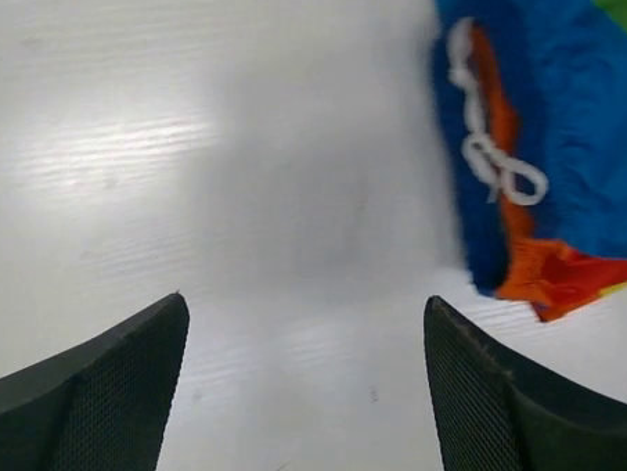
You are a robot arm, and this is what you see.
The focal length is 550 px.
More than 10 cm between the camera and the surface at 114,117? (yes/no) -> Yes
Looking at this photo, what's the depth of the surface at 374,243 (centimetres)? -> ~33.6 cm
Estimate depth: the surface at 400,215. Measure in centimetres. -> ~33.4 cm
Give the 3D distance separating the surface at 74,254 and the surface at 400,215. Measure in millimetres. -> ~193 mm
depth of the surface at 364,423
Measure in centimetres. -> ~35.7 cm
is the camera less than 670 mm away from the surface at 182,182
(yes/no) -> Yes
